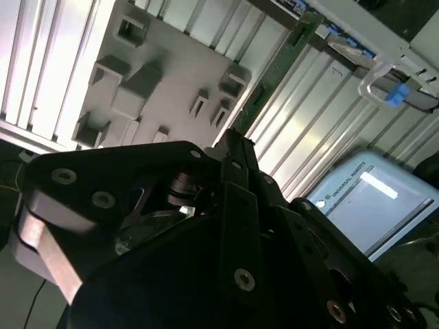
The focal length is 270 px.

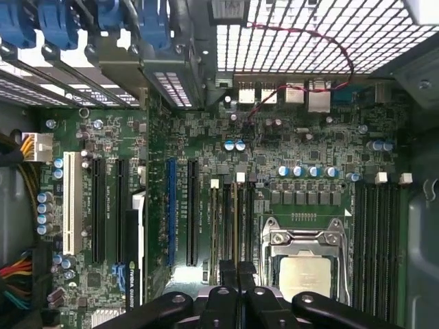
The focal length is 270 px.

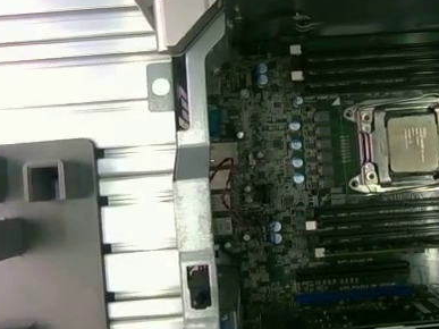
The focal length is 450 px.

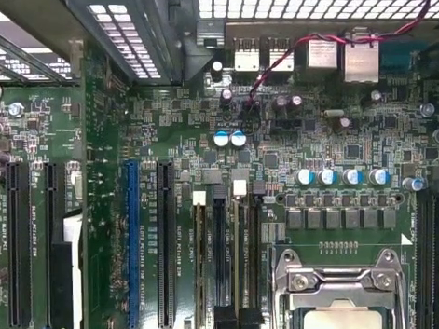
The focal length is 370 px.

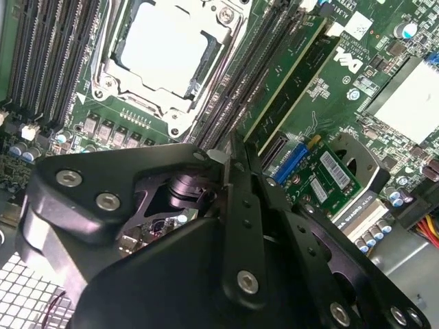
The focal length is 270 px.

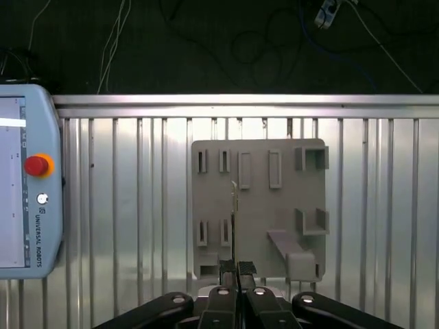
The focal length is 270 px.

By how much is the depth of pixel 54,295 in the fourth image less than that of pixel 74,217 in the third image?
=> 24.4 centimeters.
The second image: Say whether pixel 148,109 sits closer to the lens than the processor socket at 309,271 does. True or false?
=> True.
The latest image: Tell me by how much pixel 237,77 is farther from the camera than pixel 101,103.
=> 81.3 centimeters.
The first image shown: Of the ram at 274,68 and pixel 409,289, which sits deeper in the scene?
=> Pixel 409,289.
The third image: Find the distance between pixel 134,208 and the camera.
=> 38.0 centimeters.
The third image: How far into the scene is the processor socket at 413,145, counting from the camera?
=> 34.1 centimeters.
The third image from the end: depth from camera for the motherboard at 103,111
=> 15.4 centimeters.
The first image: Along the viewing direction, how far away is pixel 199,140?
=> 45.0 centimeters.
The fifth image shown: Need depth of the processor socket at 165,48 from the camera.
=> 16.1 centimeters.
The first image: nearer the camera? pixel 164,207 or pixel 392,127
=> Pixel 164,207.
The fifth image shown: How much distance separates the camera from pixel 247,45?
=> 16.5 centimeters.
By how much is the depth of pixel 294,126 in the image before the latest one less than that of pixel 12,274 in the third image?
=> 18.5 centimeters.
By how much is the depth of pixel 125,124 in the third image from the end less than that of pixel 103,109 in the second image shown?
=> 4.3 centimeters.
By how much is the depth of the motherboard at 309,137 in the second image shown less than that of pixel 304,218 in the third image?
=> 12.7 centimeters.
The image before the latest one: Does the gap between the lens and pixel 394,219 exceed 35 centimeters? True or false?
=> False.
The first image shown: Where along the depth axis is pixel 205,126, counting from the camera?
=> 43.7 centimeters.
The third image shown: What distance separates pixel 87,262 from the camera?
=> 37.6 centimeters.
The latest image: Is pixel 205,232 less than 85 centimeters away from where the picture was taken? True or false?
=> True.
